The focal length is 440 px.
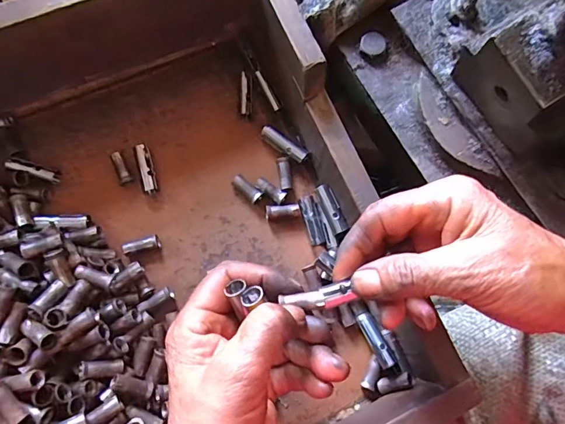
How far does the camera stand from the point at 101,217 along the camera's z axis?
33.1 centimetres

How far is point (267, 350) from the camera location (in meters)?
0.20

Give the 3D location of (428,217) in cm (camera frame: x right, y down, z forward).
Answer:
(7.6, 0.3, 22.9)

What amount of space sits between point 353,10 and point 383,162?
0.11 meters

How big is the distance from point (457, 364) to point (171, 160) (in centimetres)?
24.7

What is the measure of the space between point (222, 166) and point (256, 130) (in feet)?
0.13

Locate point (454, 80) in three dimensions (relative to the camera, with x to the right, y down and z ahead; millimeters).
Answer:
(117, -90, 303)

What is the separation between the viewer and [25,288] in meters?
0.28

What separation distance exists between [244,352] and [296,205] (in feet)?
0.49

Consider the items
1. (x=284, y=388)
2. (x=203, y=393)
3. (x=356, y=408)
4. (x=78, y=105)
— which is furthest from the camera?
(x=78, y=105)

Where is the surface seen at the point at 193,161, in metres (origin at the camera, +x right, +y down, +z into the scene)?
(-0.069, -0.039, 0.344)

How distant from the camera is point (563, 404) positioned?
306mm

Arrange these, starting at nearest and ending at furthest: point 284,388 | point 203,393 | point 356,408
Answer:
point 203,393 < point 284,388 < point 356,408

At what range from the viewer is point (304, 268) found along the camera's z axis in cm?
32.6

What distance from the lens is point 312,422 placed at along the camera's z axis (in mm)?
310

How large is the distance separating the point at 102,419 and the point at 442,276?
0.21 meters

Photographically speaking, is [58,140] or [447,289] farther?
[58,140]

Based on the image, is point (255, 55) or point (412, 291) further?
point (255, 55)

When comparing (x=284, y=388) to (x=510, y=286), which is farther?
(x=284, y=388)

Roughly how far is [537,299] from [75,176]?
30.9 centimetres

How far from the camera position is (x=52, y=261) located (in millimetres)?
280

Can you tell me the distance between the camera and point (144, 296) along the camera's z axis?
0.31 metres

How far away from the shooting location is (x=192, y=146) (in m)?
0.35
